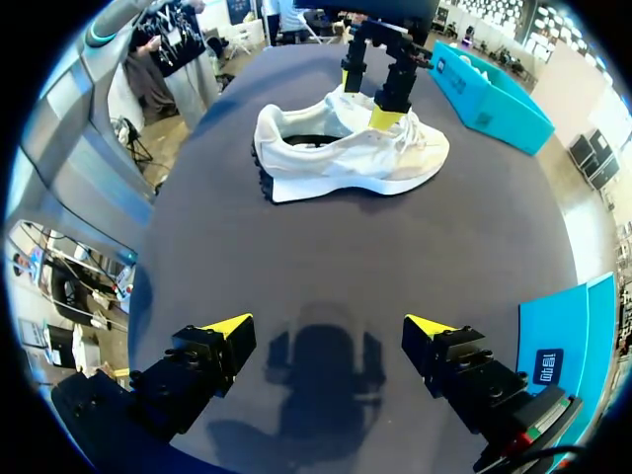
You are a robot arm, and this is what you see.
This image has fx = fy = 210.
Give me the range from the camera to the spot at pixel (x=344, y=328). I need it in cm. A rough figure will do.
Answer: roughly 22 cm
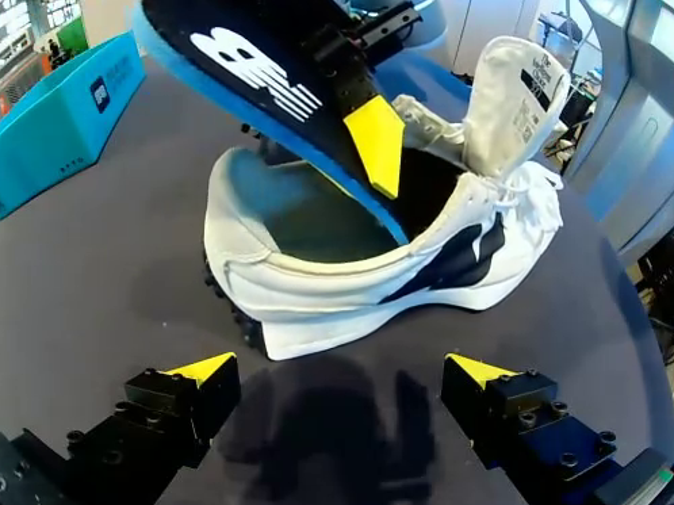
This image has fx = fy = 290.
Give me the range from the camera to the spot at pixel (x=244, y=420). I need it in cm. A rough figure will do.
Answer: roughly 15 cm
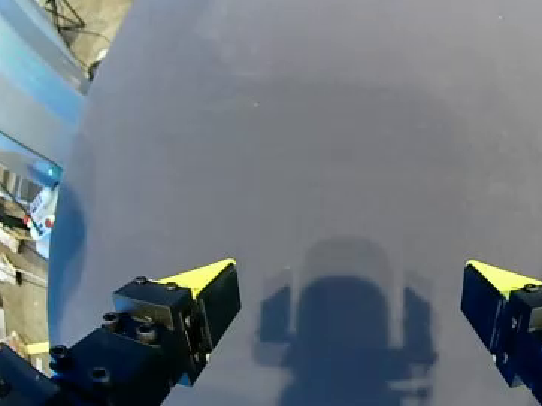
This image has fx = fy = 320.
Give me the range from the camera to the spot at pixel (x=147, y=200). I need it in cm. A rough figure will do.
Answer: roughly 28 cm
